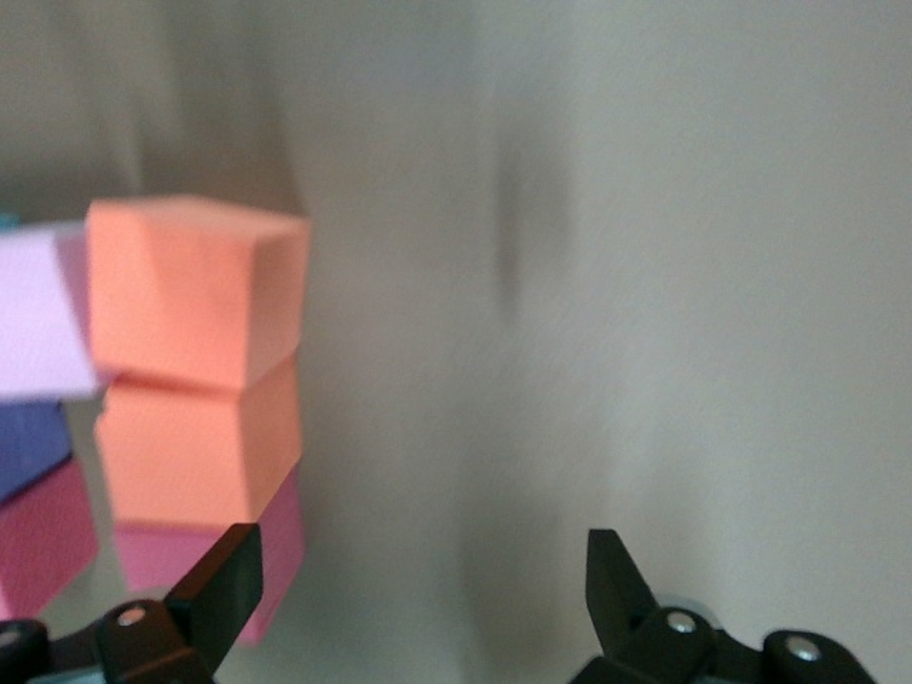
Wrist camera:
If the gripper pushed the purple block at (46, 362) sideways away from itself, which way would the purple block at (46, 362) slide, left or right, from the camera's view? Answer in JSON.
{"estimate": "left"}

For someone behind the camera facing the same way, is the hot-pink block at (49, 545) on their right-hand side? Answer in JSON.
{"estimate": "no"}

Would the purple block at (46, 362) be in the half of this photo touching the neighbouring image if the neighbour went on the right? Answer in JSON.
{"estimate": "no"}

